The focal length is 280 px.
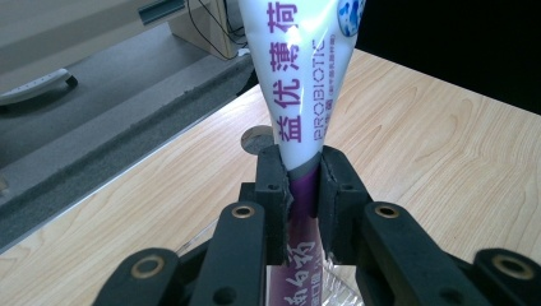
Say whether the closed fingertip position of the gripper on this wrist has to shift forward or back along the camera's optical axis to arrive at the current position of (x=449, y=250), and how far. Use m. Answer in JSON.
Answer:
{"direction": "forward", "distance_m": 0.125}

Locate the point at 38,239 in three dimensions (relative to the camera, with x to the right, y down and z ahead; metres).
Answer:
(-0.232, 0.086, 0.275)

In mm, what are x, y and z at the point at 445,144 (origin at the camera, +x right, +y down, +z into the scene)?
(199, -10, 313)

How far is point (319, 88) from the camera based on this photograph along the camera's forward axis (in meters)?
0.083

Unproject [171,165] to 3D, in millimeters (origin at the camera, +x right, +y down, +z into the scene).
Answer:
(-116, 14, 324)

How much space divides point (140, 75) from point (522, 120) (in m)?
1.631

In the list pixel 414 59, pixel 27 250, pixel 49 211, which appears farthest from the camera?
pixel 414 59

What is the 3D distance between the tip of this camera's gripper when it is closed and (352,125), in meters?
0.252

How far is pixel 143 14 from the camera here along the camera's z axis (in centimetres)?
114.8

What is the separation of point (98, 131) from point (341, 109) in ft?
4.142

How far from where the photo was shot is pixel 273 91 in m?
0.084

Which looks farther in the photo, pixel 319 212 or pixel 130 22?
pixel 130 22

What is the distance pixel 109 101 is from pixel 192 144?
131.1 centimetres

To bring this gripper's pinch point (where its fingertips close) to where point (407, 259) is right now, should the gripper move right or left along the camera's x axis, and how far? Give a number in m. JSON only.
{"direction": "right", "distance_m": 0.018}

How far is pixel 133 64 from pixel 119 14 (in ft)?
1.904

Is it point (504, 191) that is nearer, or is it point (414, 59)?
point (504, 191)

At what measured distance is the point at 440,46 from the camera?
3.566ft

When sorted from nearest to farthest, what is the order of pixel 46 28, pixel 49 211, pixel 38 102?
1. pixel 46 28
2. pixel 49 211
3. pixel 38 102

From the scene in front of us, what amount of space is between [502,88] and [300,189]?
1279 mm

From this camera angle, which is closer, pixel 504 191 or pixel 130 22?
pixel 504 191

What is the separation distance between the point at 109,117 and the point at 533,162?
1.485 meters

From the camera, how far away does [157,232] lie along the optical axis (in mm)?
271

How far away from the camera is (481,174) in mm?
286

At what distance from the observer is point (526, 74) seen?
3.083 feet

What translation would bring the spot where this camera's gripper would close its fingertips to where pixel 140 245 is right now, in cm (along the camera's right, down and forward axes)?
(-13.4, 8.1, 15.0)

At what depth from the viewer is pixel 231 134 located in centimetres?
34.9

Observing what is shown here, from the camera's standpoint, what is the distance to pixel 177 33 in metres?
1.775
